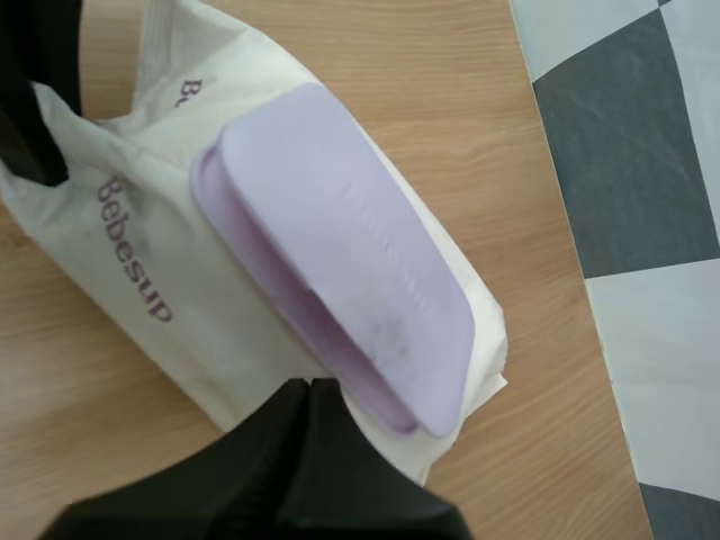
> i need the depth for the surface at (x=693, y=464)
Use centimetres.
Close to 29.0 centimetres.
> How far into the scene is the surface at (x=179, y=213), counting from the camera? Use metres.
Estimated at 0.114 metres.
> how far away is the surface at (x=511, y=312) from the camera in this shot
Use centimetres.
It's roughly 28.7 centimetres from the lens.
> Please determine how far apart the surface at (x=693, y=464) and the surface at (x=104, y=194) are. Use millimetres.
Approximately 372 millimetres.
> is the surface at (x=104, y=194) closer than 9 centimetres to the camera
nope
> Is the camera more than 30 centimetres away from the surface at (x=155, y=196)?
nope
